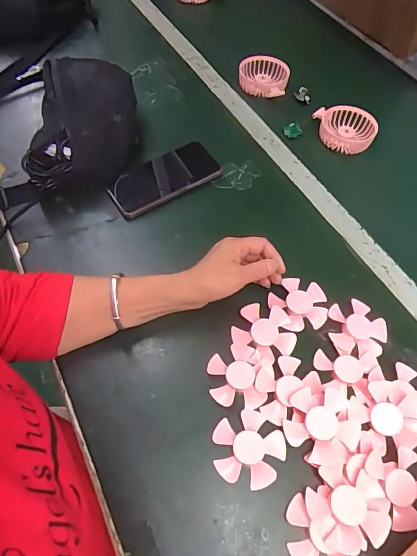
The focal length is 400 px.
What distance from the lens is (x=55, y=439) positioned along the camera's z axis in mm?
332

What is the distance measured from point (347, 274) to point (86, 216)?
363 mm

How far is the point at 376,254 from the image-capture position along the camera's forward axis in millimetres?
530

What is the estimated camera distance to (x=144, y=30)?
78.5 centimetres

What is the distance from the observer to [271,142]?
0.63 metres

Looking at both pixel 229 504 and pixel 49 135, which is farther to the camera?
pixel 49 135

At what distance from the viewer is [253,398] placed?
41.8cm

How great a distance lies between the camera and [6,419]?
298 millimetres

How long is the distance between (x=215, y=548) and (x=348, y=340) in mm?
252

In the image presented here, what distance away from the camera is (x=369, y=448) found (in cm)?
38.7

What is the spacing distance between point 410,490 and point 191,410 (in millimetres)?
221

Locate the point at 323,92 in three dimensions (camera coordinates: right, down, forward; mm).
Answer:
(243, -391, 832)

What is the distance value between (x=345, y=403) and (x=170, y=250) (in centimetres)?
28.5

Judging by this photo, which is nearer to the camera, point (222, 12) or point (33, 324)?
point (33, 324)

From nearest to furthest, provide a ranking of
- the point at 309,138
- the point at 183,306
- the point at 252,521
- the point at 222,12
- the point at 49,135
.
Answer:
the point at 252,521
the point at 183,306
the point at 49,135
the point at 309,138
the point at 222,12

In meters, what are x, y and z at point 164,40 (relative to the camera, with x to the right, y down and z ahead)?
(-0.084, -0.461, 0.765)

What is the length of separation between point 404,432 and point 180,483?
23.1 cm

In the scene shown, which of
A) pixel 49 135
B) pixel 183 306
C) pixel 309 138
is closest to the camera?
pixel 183 306

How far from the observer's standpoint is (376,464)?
379 mm

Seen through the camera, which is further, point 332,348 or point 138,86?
point 138,86

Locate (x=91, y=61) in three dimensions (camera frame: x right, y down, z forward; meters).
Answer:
(-0.184, -0.339, 0.619)

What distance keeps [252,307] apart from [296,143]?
1.096ft

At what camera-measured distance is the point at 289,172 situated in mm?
603
